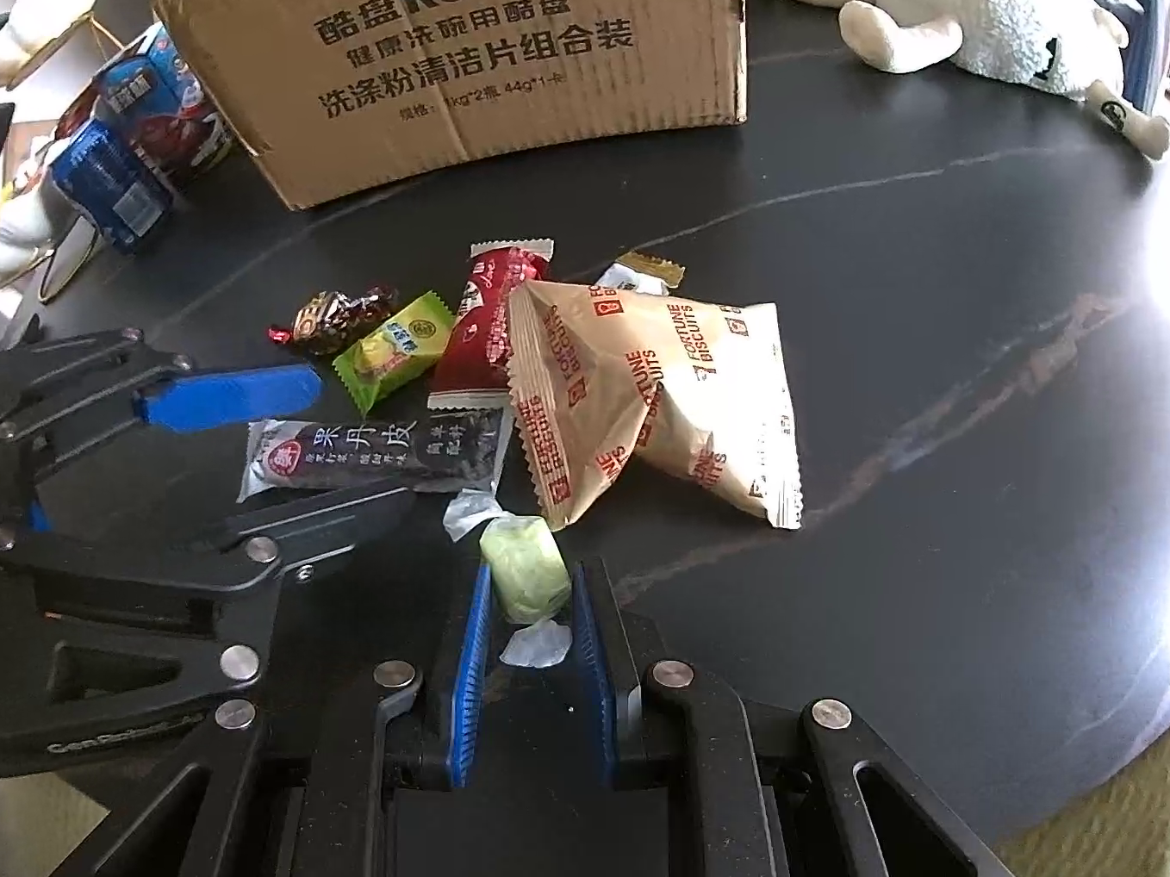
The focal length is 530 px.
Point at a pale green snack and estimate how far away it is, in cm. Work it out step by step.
Location: (520, 550)
Edges: (505, 515), (546, 617)
Span in the image = sqrt((546 - 505)^2 + (617 - 515)^2) = 110 px
Physical span: about 2.7 cm
Depth = focal length * physical span / span in the image = 530 * 2.7 / 110 = 13.0 cm
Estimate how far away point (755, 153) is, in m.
0.20
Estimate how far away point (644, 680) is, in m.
0.08
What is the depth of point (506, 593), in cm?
12.3
